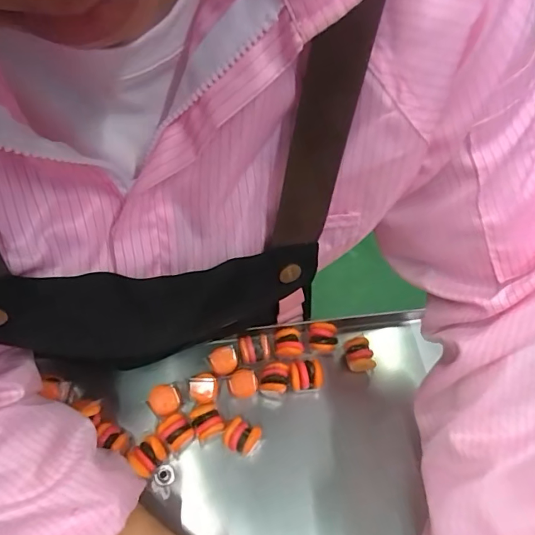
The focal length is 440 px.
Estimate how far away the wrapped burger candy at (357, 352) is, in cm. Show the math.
Edges: (359, 335), (359, 373)
True span ≈ 4.0 cm
Span in the image = 373 − 335 = 38 px
Distance from the camera = focal length × true span / span in the image = 440 × 4.0 / 38 = 46.3 cm
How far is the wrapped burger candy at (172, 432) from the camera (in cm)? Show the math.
Edges: (164, 417), (186, 445)
True span ≈ 3.5 cm
Span in the image = √((186 − 164)² + (445 − 417)²) = 36 px
Distance from the camera = focal length × true span / span in the image = 440 × 3.5 / 36 = 42.8 cm
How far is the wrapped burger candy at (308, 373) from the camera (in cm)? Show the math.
Edges: (289, 375), (323, 375)
True span ≈ 3.5 cm
Span in the image = 323 − 289 = 34 px
Distance from the camera = focal length × true span / span in the image = 440 × 3.5 / 34 = 45.3 cm
